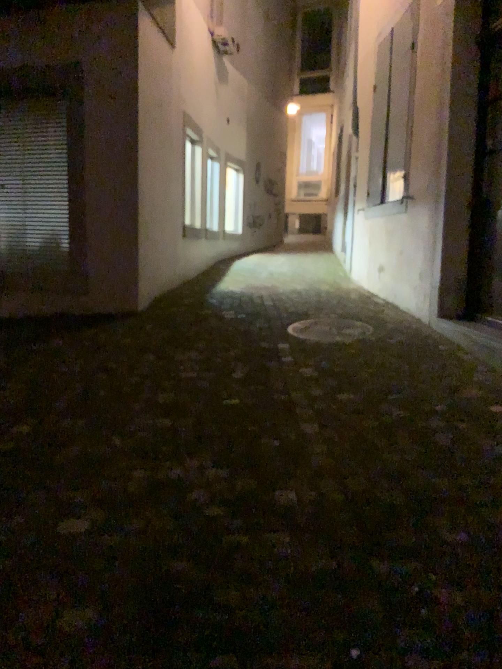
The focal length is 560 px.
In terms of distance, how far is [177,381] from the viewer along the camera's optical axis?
342cm

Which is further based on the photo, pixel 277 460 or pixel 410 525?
pixel 277 460

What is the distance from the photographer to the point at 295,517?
2.02 metres

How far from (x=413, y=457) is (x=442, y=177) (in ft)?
9.22

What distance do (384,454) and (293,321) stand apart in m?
2.43

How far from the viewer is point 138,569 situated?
5.67ft

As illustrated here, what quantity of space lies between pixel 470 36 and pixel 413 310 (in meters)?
2.18

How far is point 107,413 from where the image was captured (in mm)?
2953

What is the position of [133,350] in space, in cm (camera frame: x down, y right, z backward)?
(17, -85, -407)

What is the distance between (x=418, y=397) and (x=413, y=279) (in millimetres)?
2089

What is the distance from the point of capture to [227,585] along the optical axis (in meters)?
1.67

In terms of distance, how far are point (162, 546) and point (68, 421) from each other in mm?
1213

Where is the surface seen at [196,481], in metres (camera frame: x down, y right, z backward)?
(0.62, -0.22, -2.26)

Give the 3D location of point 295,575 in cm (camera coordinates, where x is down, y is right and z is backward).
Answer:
(76, 14, -173)

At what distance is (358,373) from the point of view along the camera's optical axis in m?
3.51

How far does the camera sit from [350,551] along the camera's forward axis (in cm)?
184

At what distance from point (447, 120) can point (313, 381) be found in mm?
2499

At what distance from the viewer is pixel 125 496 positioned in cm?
213

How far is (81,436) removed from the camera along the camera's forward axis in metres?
2.66
